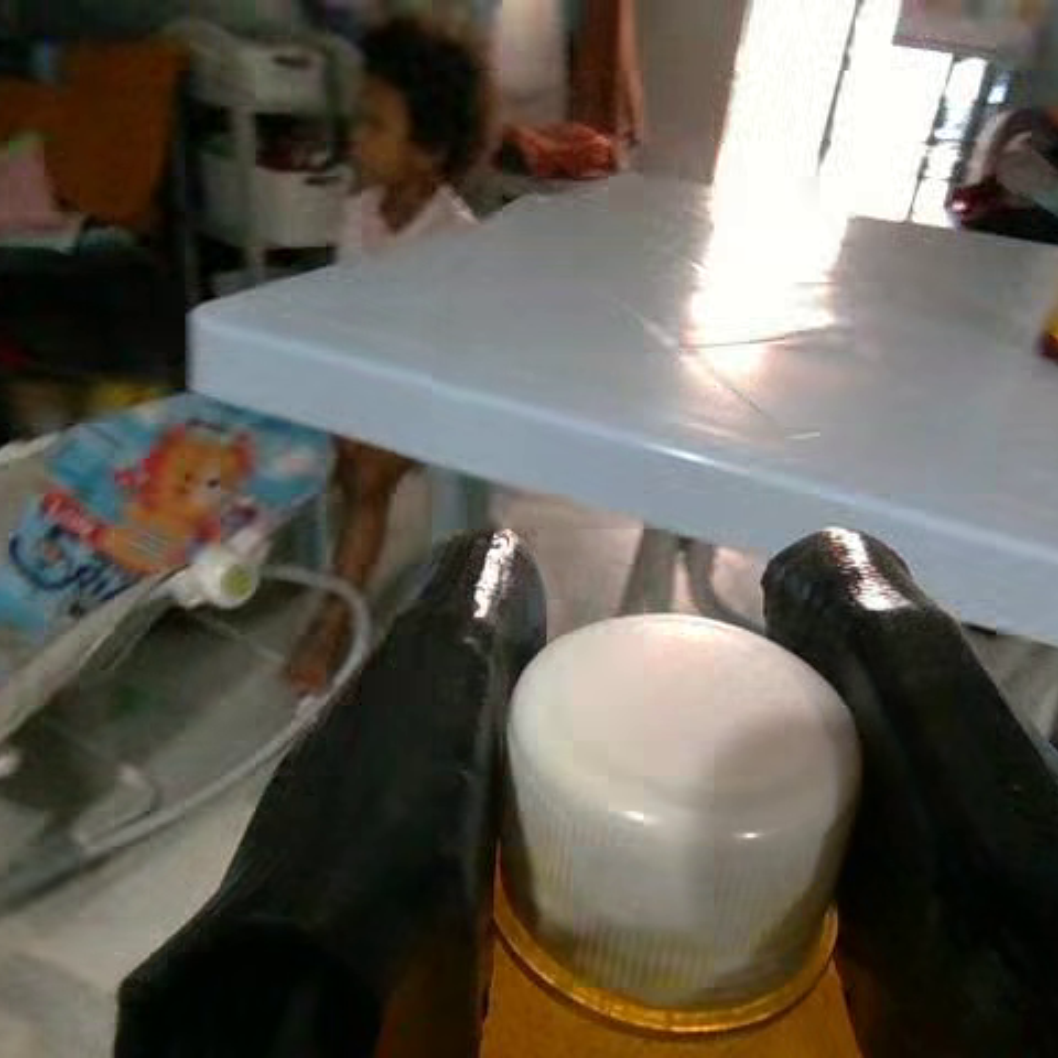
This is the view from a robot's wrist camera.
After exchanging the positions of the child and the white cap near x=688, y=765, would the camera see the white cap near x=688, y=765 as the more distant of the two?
yes
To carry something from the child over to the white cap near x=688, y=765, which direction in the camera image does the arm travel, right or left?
right
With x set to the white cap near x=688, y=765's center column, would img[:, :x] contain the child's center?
yes
